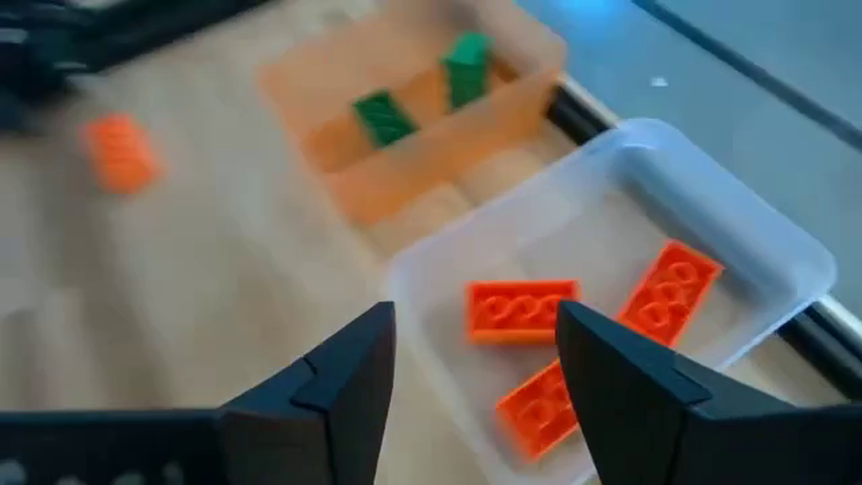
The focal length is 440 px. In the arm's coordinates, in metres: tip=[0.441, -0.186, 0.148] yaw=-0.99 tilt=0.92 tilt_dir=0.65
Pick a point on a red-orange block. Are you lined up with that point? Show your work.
Red-orange block: at (509, 305)
Going straight down, the gripper lands at: (483, 424)
Error right in the picture ~ 0.017 m
Error up in the picture ~ 0.059 m
Picture right, in the arm's axes = (cos(yaw), sin(yaw)) = (cos(-0.99), sin(-0.99)) = (0.549, -0.836)
Picture up, in the arm's axes = (-sin(yaw), cos(yaw)) = (0.836, 0.549)
Move = error right * picture right + error up * picture up = 0.017 * (0.549, -0.836) + 0.059 * (0.836, 0.549) = (0.059, 0.018) m
New position = tip + move = (0.441, -0.186) + (0.059, 0.018) = (0.500, -0.168) m
Length of the move = sqrt(0.059**2 + 0.018**2) = 0.062 m
Lined up (within 0.02 m)? 0.062 >= 0.02, so no
